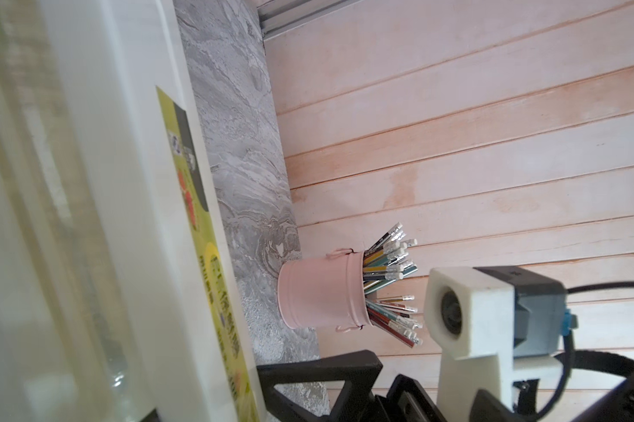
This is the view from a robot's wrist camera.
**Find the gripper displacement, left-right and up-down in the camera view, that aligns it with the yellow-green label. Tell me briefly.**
Translate 1.7in left and 2.9in up.

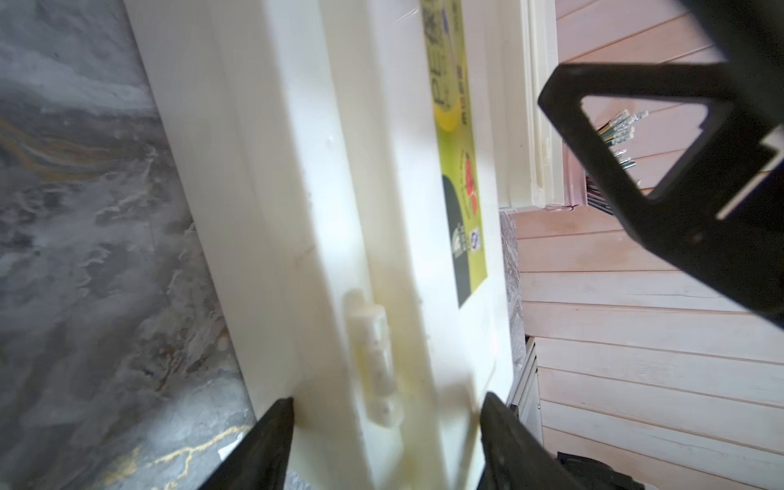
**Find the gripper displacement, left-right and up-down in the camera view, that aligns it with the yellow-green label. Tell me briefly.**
Translate 0.8in right and 4.1in up.

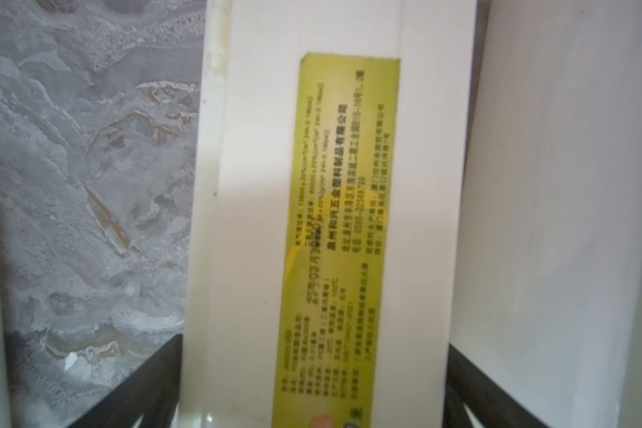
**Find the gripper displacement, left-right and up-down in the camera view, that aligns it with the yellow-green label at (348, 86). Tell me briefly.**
Translate 0.4in right and 3.4in up.

